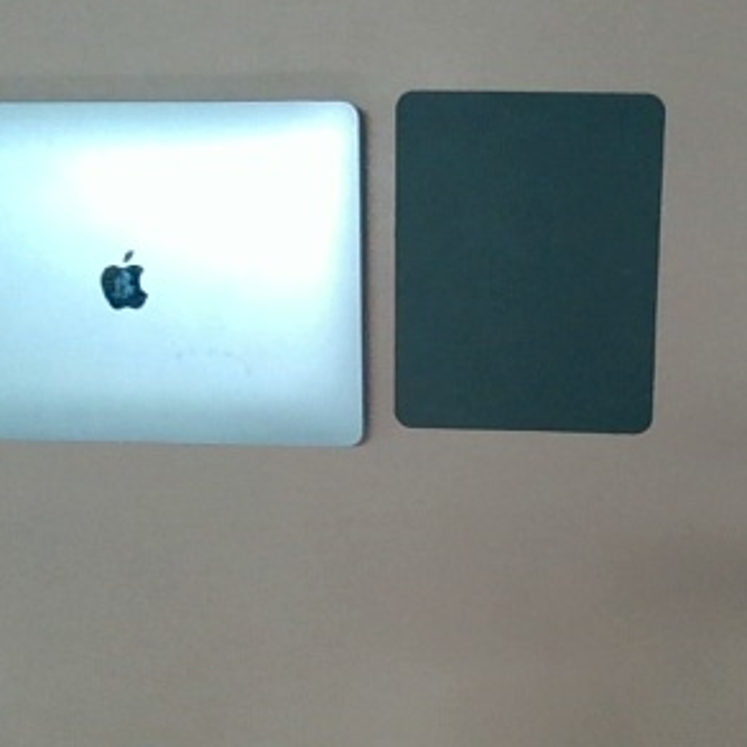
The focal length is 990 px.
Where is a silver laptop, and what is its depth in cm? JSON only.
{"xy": [118, 268], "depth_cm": 61.9}
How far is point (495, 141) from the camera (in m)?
0.603
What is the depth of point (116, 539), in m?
0.653
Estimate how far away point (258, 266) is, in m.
0.614
